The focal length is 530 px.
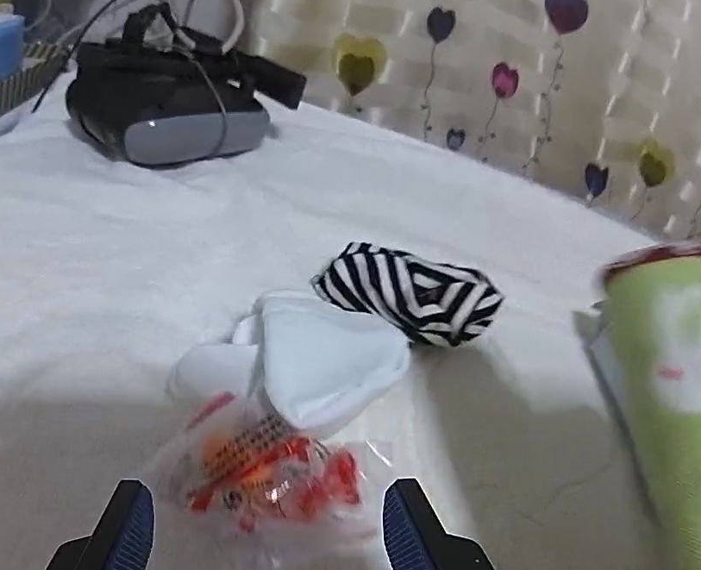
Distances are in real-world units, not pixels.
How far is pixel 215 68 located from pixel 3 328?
0.25 metres

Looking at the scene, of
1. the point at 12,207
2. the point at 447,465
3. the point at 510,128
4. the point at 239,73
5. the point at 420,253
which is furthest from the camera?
the point at 510,128

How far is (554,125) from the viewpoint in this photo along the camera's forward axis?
2.274 ft

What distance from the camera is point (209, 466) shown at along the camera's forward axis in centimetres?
15.3

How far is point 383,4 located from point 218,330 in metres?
0.49

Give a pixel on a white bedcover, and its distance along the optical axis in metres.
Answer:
(8,328), 0.194 metres

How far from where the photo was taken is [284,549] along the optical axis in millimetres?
160

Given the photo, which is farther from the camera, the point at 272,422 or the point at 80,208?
the point at 80,208

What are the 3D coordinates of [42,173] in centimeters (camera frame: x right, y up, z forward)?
(-19.4, 7.8, 29.7)

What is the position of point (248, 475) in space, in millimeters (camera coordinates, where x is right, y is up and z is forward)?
(-30, -58, 153)

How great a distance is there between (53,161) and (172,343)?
0.19 meters

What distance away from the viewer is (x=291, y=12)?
0.52 meters

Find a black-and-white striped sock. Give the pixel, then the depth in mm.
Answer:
(412,293), 256 mm

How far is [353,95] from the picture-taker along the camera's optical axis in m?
0.62

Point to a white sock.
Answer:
[317,372]

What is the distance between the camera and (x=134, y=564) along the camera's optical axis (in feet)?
0.28

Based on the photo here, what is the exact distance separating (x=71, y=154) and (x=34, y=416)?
0.23 m

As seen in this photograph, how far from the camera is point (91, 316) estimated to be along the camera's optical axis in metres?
0.22

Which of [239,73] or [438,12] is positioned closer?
[239,73]

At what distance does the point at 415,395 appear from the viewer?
239 mm
